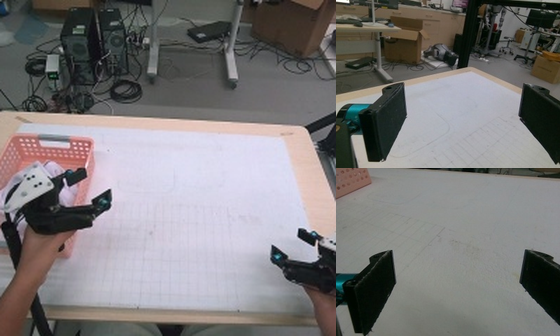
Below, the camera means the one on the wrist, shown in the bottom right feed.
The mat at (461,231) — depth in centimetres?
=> Approx. 24.6 centimeters
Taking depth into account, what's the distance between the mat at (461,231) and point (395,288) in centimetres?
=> Approx. 13.2 centimeters
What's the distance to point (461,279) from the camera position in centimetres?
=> Approx. 17.9 centimeters
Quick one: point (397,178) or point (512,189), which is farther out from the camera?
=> Point (397,178)
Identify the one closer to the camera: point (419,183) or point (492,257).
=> Point (492,257)
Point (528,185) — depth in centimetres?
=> Approx. 34.6 centimeters
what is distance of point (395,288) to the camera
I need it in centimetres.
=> Approx. 17.7 centimeters
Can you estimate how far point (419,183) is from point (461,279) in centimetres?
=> Approx. 35.1 centimeters
